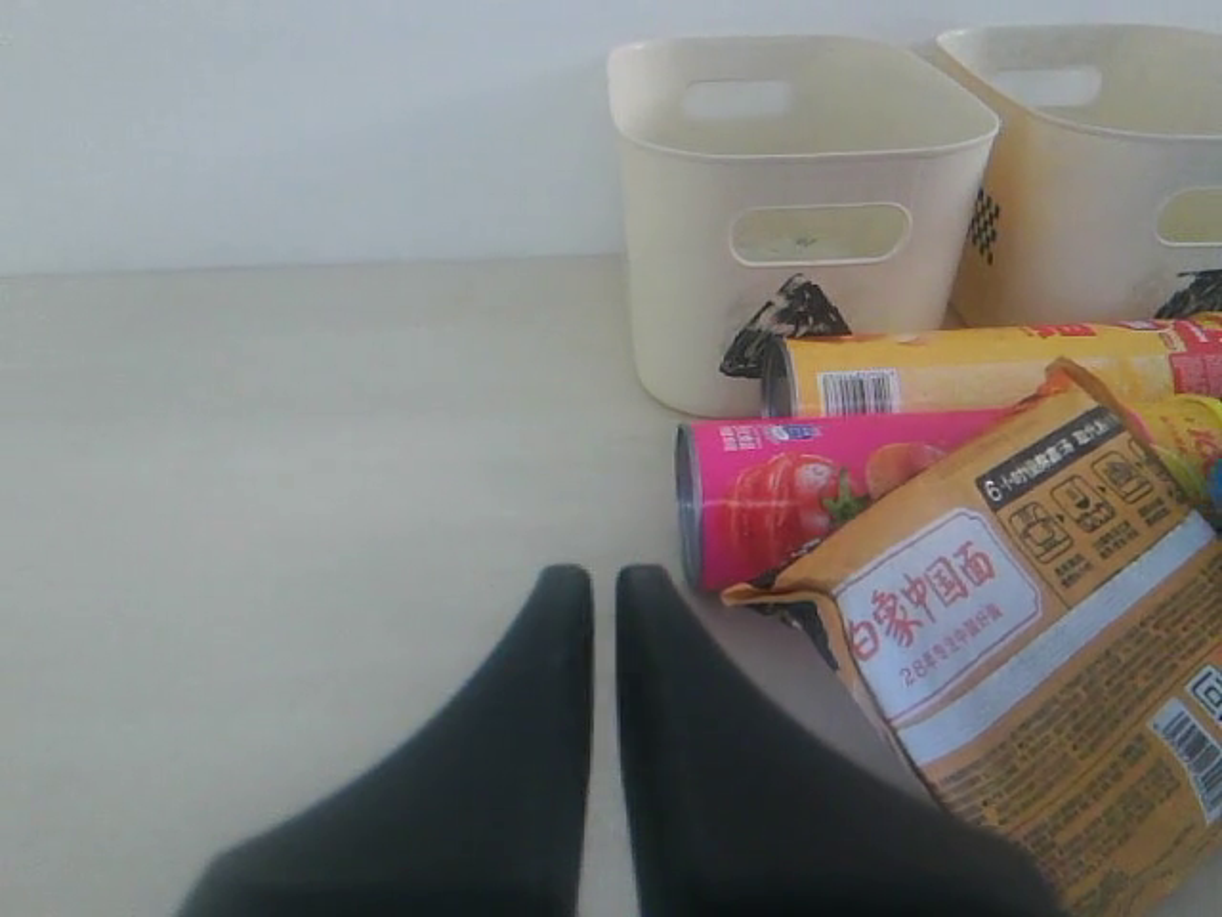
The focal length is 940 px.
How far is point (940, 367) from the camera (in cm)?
38.6
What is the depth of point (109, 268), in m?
0.70
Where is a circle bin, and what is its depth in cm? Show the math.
Position in the image: (821, 157)
Opposite edges: (626, 235), (972, 203)
Span in pixels = √((972 - 626)² + (235 - 203)²) = 347 px
True span ≈ 16.1 cm
Distance from the camera = focal length · true span / span in pixels = 940 · 16.1 / 347 = 43.6 cm
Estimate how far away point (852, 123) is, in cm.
61.3
